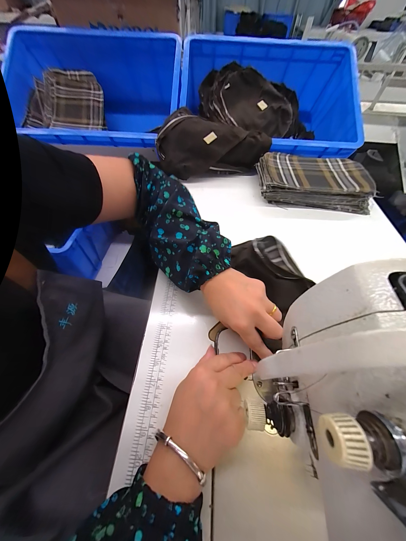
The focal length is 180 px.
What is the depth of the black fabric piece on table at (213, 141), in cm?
51.7
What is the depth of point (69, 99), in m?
0.571
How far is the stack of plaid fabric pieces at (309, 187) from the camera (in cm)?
48.6
